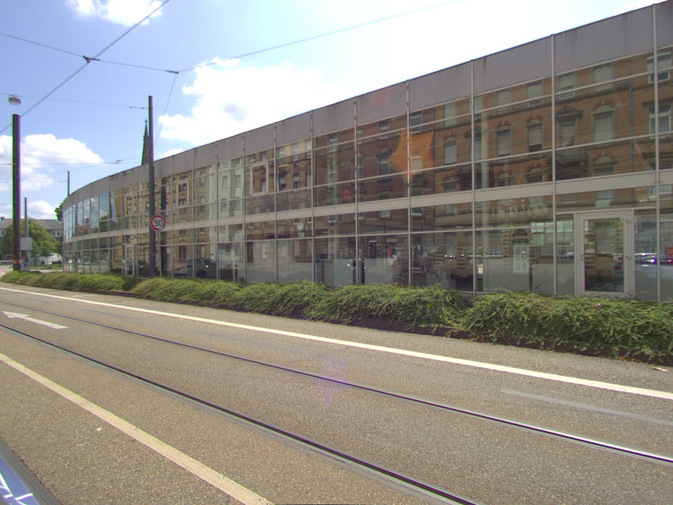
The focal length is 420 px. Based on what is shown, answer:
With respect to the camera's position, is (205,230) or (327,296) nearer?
(327,296)

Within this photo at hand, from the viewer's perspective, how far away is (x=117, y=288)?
17.5 meters

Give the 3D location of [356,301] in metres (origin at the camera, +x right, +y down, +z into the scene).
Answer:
(0.44, 1.06, 9.48)

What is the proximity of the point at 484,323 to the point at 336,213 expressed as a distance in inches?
362

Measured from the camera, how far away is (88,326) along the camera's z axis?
931cm

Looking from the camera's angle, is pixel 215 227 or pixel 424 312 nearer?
pixel 424 312

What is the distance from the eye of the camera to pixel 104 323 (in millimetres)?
9755

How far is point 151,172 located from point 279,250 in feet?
36.5

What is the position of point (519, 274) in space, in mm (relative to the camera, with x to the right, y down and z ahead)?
(5496, 647, 12812)

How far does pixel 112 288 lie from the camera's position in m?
17.5

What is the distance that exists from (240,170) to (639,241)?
51.5 feet

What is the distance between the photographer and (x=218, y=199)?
825 inches

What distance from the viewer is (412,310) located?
337 inches

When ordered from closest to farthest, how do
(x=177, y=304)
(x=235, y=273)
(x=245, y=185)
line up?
(x=177, y=304), (x=245, y=185), (x=235, y=273)

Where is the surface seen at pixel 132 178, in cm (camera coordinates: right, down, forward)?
(-1322, -467, 2674)

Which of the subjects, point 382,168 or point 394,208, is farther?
point 382,168

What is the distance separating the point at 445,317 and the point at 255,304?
5377 millimetres

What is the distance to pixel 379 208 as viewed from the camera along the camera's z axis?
1474cm

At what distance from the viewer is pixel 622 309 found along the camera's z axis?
666 cm

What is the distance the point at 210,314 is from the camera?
437 inches

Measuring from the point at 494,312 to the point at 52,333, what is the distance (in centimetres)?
857

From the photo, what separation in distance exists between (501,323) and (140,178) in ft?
81.0

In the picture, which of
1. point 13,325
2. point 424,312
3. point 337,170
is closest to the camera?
point 424,312
